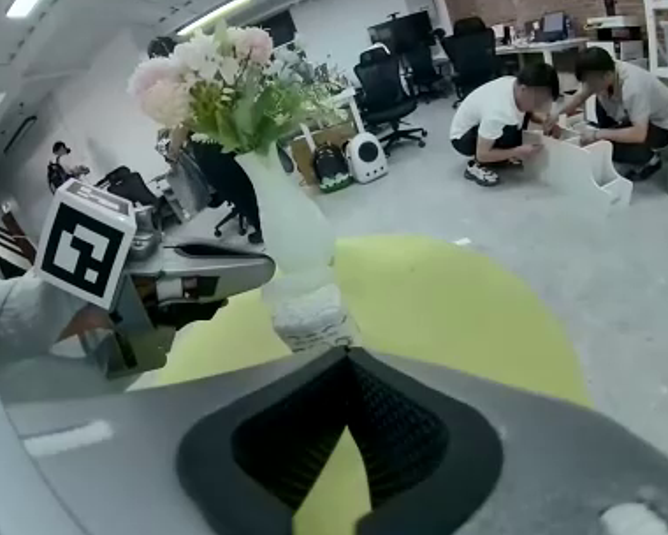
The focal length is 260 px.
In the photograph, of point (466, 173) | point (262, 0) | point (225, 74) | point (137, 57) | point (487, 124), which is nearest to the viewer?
point (225, 74)

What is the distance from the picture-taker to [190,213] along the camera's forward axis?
11.300ft

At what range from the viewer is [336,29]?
11.465 feet

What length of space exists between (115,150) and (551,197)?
5.19 metres

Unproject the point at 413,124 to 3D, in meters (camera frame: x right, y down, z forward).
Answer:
(1.091, -1.931, 3.178)

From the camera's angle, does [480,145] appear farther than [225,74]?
Yes

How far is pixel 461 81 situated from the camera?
2349 millimetres

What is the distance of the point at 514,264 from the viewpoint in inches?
41.20

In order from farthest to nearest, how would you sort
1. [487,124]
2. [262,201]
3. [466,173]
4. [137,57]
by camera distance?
1. [137,57]
2. [466,173]
3. [487,124]
4. [262,201]

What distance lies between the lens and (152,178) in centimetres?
344.8

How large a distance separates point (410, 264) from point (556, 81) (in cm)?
144.6

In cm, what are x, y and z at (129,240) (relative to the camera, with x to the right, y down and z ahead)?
(-13.7, -1.4, 15.4)

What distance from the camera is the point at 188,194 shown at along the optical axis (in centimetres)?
334.0

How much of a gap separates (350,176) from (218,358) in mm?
2181

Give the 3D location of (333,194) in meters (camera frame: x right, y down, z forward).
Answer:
(-0.011, -0.648, 2.304)

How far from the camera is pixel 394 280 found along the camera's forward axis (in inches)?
13.15

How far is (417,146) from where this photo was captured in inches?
97.20

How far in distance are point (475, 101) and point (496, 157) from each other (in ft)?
1.24

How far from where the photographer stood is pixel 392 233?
157.4 centimetres

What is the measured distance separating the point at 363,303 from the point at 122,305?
0.25m

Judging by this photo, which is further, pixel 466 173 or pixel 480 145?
pixel 466 173

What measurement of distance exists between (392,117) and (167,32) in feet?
12.48

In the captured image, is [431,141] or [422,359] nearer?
[422,359]
